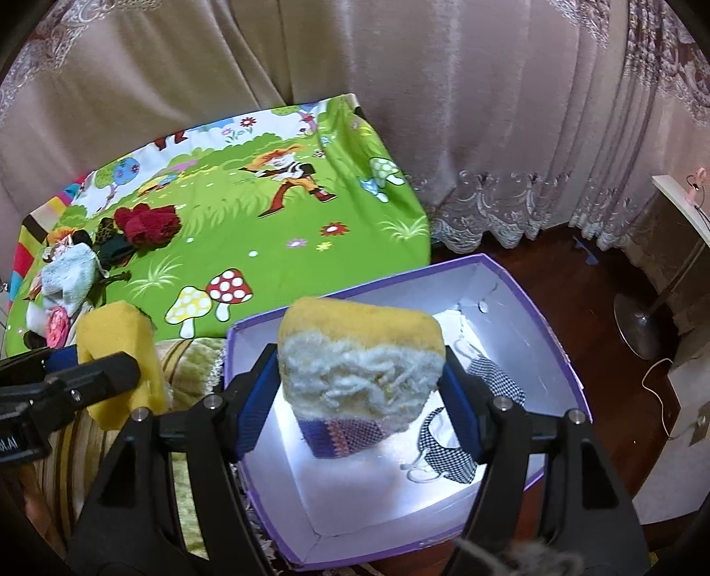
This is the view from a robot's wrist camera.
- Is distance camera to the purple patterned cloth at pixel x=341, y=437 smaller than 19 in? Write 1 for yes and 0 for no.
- 1
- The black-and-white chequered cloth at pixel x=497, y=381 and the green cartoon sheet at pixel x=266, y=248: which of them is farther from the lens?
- I'd go with the green cartoon sheet.
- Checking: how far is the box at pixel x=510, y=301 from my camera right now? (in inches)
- Roughly 11.4 in from the viewpoint.
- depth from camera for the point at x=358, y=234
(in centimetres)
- Roughly 34.2 cm from the viewpoint.
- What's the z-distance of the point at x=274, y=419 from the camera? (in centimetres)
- Depth: 27.8 cm.
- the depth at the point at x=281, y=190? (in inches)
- The camera is 16.5 in from the point at x=281, y=190.
